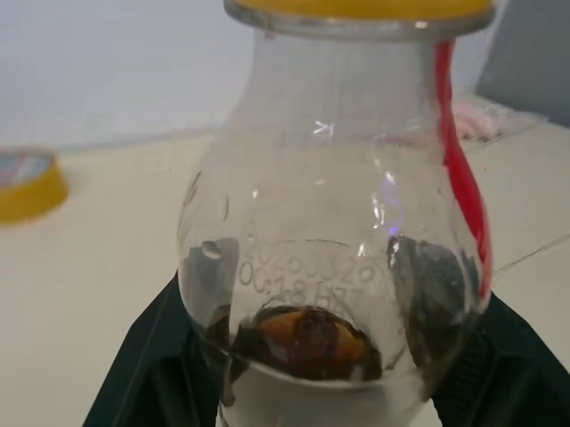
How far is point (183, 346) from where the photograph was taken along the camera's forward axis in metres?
0.061

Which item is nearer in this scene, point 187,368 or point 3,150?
point 187,368

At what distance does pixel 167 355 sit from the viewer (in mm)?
60

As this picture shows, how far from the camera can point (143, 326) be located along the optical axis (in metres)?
0.067

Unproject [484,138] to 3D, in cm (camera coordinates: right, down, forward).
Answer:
(31.5, -12.4, 56.2)

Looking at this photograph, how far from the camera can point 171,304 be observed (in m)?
0.069

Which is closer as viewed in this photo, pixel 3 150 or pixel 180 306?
pixel 180 306

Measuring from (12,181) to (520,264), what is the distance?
473mm

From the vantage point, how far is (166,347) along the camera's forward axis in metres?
0.061

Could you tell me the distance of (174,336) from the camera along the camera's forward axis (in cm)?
6.3

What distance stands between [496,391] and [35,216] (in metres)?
0.393

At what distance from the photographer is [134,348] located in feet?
0.208

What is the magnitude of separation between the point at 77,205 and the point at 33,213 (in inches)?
1.49

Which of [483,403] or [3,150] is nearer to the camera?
[483,403]

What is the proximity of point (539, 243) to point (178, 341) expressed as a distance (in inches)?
15.12

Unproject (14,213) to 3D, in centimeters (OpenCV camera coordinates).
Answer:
(-25.9, -0.2, 33.1)

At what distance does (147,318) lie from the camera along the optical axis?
0.224ft
